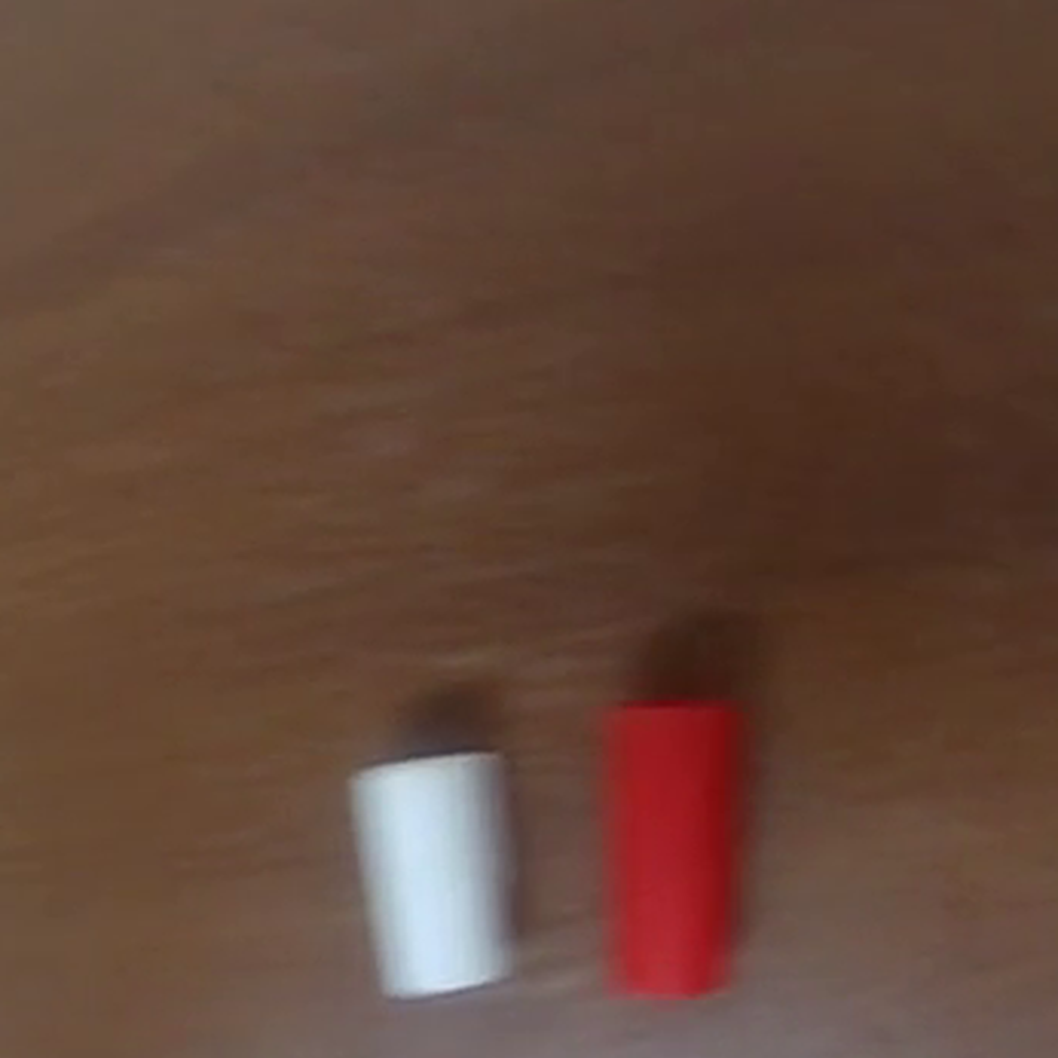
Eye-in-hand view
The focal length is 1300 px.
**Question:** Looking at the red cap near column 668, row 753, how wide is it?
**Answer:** 1.7 centimetres

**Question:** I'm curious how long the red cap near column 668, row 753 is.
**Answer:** 3.9 centimetres

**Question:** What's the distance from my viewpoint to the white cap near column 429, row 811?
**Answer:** 17.5 centimetres

